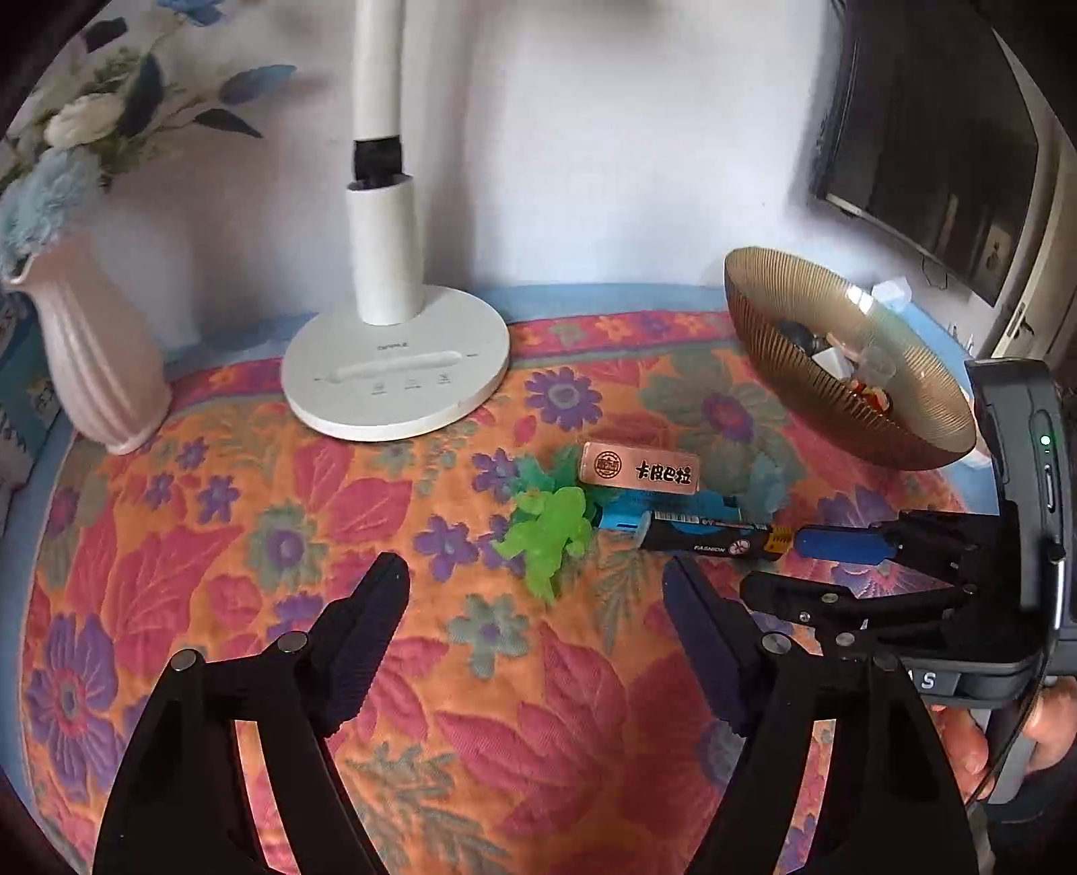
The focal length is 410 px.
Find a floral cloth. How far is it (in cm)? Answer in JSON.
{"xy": [202, 538], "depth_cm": 16.3}
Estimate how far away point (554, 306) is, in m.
0.323
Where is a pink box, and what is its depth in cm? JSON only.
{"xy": [639, 468], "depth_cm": 18.1}
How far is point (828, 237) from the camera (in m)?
0.396
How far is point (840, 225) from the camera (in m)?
0.382
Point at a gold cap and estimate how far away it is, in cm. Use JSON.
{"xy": [777, 543], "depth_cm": 17.7}
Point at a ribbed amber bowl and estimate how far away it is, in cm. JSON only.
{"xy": [795, 363], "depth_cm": 20.7}
